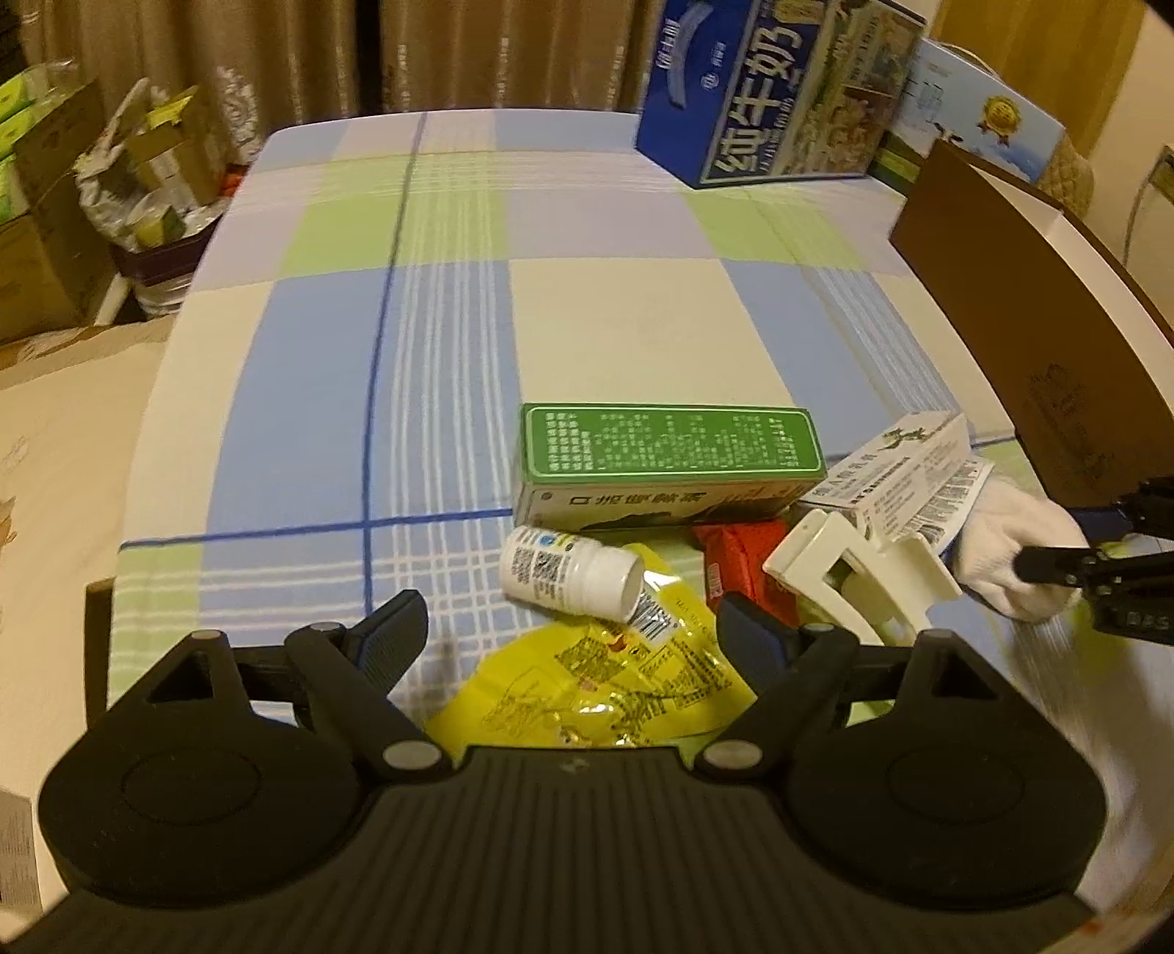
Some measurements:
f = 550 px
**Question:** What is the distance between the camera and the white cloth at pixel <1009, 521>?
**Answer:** That's 8.2 inches.

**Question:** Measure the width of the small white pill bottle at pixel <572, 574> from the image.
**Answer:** Maybe 1.1 inches.

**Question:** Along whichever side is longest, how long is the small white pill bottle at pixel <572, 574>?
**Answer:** Probably 2.0 inches.

